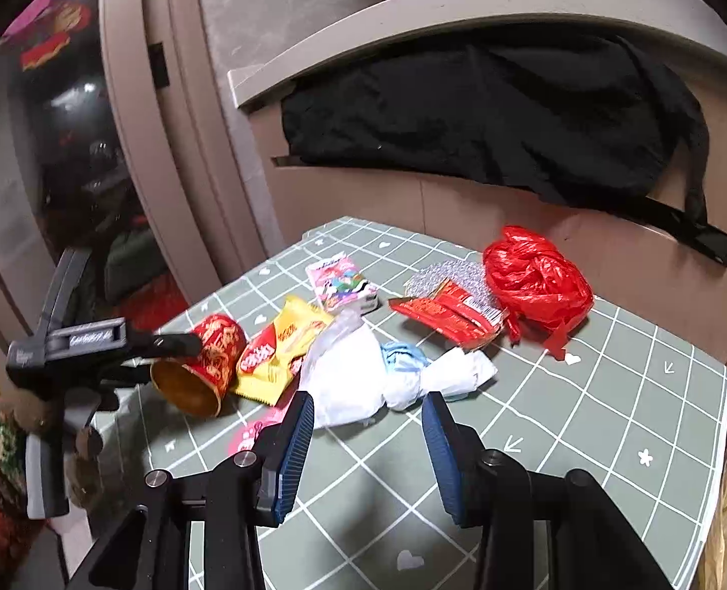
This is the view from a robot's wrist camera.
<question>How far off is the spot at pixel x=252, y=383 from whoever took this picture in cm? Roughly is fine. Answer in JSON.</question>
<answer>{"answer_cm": 24}</answer>
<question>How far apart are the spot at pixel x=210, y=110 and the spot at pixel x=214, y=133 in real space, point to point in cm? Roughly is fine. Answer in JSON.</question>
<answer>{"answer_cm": 6}</answer>
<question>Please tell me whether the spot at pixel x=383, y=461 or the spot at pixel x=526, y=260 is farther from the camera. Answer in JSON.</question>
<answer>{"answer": "spot at pixel x=526, y=260"}</answer>
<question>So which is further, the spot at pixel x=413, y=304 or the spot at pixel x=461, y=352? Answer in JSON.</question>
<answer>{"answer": "spot at pixel x=413, y=304"}</answer>
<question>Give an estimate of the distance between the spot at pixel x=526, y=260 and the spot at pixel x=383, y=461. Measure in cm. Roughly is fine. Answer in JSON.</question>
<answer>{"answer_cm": 19}</answer>
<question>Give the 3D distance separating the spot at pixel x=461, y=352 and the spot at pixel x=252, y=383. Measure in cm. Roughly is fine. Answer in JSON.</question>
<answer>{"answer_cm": 17}</answer>
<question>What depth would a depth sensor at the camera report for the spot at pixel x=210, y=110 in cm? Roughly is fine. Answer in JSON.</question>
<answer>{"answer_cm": 58}</answer>
